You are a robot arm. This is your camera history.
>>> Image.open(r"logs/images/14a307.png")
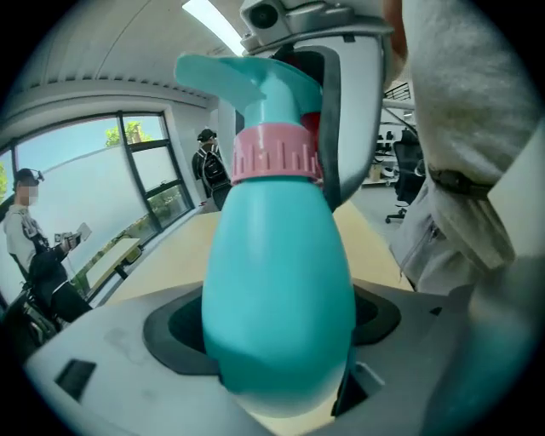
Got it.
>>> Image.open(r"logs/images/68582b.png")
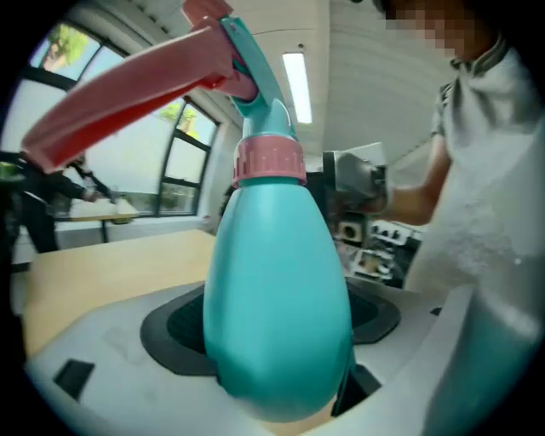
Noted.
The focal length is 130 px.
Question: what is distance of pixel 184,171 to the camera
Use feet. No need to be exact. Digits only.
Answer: 7

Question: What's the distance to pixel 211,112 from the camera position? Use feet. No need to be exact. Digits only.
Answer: 7

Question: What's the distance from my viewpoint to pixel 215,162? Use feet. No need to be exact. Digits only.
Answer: 8

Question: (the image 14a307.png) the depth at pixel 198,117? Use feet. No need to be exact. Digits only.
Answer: 8

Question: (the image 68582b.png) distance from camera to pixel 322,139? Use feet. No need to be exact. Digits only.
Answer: 9

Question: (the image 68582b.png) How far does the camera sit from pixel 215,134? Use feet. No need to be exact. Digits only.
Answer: 8

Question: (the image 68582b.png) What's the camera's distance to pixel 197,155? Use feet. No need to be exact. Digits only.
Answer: 7

